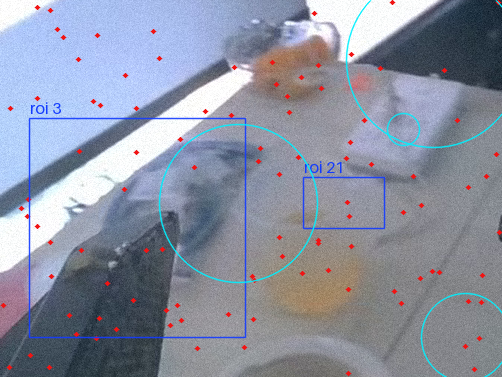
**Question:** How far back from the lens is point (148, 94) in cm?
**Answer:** 89.1

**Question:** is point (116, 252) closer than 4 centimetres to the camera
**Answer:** no

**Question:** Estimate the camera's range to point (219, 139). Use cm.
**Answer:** 66.2

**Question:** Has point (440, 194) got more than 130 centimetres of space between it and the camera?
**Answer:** no

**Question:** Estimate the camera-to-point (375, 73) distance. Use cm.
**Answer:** 79.0

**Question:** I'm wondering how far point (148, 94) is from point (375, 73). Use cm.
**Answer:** 34.0

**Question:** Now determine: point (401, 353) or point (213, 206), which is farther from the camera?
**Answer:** point (213, 206)

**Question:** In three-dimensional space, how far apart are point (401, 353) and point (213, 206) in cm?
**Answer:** 24.0

